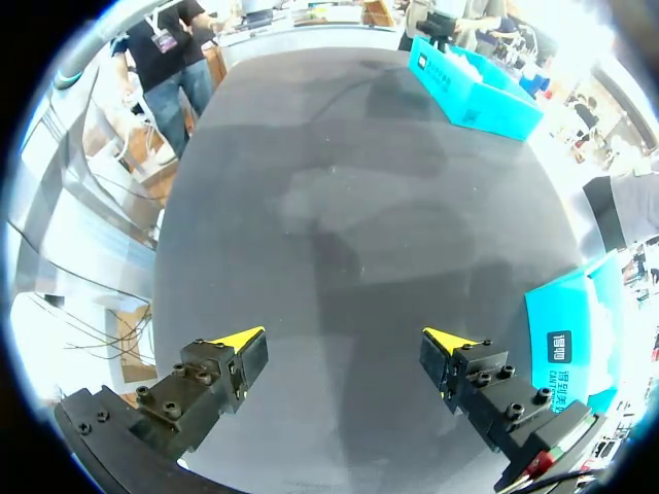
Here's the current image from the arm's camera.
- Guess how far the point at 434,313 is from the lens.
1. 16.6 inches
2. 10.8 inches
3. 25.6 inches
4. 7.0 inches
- 2
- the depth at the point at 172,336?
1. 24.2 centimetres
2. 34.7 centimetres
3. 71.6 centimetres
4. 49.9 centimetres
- 1
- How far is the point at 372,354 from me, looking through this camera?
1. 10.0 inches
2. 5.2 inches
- 1
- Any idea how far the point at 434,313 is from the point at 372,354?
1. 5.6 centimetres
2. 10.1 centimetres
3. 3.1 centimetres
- 2
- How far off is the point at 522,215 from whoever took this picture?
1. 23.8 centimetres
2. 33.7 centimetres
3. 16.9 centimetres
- 2
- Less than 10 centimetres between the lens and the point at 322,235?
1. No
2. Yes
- 1
